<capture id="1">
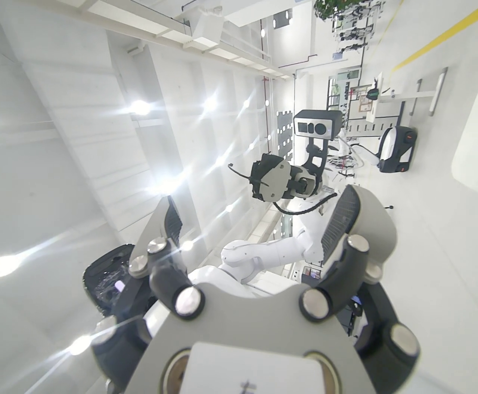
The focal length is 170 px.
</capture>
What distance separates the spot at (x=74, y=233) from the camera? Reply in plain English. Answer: Estimated at 9.2 ft.
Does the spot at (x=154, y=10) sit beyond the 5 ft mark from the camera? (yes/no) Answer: Yes
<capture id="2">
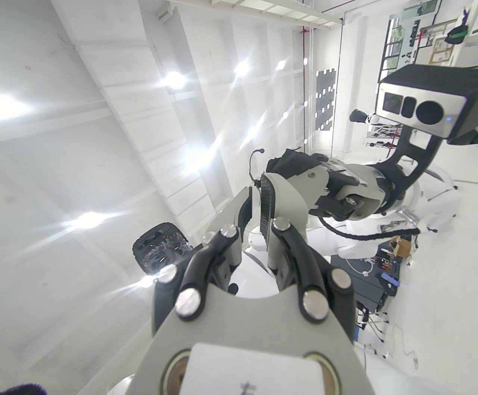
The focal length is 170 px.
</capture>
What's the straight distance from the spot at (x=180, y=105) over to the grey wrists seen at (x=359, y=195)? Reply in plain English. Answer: approx 10.5 ft
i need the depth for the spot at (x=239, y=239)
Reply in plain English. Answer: Around 0.3 ft.
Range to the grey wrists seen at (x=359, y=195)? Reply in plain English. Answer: 0.6 ft or so.
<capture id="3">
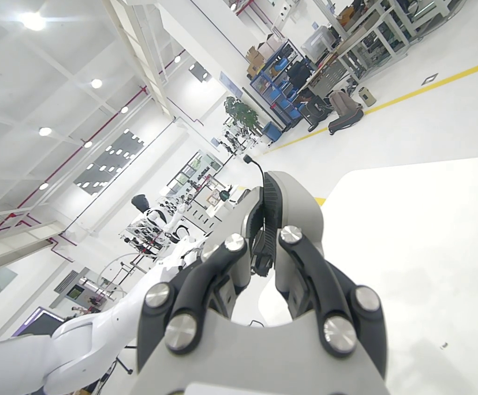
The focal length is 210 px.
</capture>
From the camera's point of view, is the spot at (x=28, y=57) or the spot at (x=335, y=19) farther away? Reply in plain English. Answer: That would be the spot at (x=28, y=57).
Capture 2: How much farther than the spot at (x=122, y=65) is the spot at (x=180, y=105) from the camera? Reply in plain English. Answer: 2.9 ft more distance.
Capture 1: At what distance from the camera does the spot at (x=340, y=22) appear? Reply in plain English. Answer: 17.8 ft from the camera.
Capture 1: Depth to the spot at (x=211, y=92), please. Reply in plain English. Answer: Roughly 14.7 ft.
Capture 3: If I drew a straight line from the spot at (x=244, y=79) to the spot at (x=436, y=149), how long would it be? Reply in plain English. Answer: It's about 15.0 ft.
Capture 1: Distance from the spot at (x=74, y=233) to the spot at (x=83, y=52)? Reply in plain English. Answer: Estimated: 9.1 ft.
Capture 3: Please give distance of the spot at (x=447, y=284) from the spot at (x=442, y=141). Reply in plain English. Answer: They're about 5.4 ft apart.
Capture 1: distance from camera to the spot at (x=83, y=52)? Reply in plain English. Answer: Depth: 7.4 ft.
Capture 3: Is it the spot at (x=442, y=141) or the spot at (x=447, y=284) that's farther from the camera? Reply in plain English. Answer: It would be the spot at (x=442, y=141).
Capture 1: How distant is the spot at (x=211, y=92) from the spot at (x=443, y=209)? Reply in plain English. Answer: Close to 16.2 ft.
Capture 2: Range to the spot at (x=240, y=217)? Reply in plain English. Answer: It's 0.4 ft away.
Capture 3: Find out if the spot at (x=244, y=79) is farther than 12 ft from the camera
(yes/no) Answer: Yes
